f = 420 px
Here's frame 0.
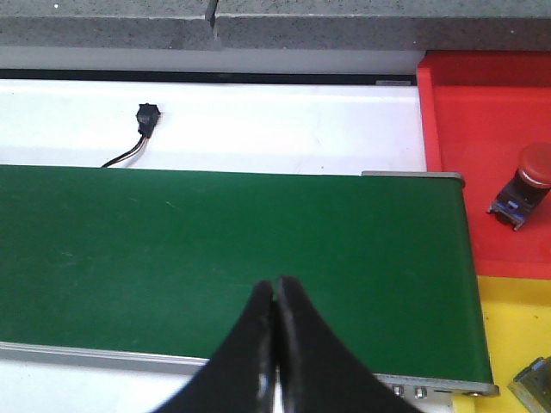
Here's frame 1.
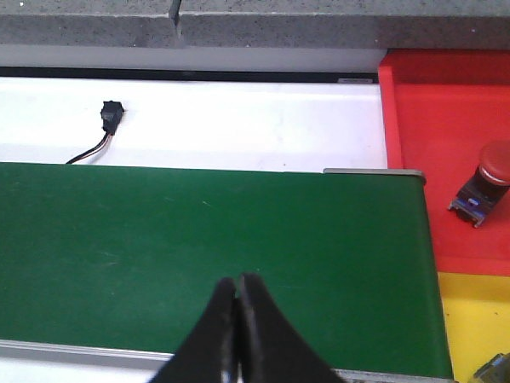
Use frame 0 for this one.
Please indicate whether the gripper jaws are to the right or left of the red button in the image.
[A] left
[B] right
[A]
